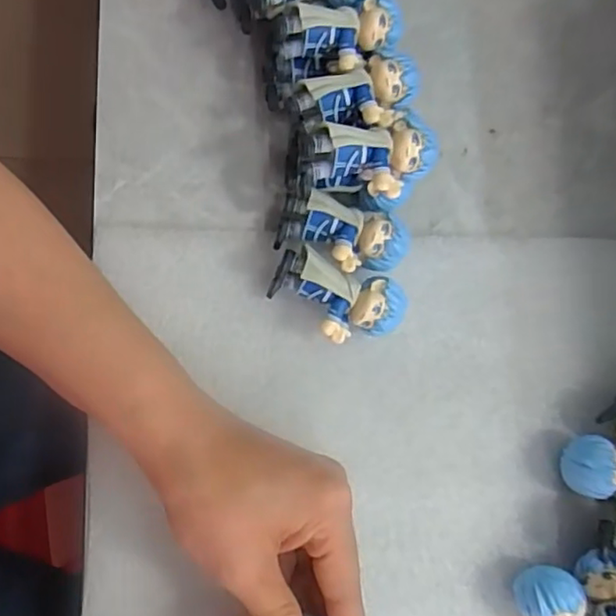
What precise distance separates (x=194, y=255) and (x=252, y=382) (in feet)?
0.230

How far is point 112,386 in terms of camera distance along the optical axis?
0.766 feet

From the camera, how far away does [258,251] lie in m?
0.315

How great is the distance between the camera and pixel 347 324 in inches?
11.77

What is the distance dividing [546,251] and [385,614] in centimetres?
19.8

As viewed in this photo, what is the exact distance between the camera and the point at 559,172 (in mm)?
368

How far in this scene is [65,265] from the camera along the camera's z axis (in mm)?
242

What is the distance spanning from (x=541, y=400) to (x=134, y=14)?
0.962 ft

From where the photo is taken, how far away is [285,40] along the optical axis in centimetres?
29.7

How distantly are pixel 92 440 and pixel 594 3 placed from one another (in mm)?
371

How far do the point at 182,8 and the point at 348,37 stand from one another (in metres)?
0.100

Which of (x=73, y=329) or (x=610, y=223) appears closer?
(x=73, y=329)

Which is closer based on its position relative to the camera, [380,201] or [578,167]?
[380,201]

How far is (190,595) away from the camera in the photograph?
27.7cm

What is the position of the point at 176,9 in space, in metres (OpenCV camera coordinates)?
(-0.076, -0.164, 0.329)

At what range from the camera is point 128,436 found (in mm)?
236

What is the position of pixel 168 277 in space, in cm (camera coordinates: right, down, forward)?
(-7.3, -1.5, 30.0)

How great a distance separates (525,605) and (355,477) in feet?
0.291

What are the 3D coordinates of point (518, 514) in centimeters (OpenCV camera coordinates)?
(9.5, 9.8, 32.1)

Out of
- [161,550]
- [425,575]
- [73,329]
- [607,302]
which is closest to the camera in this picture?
[73,329]

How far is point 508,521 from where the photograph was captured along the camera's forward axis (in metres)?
0.319

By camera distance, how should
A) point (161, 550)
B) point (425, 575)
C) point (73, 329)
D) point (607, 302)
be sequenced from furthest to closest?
point (607, 302)
point (425, 575)
point (161, 550)
point (73, 329)
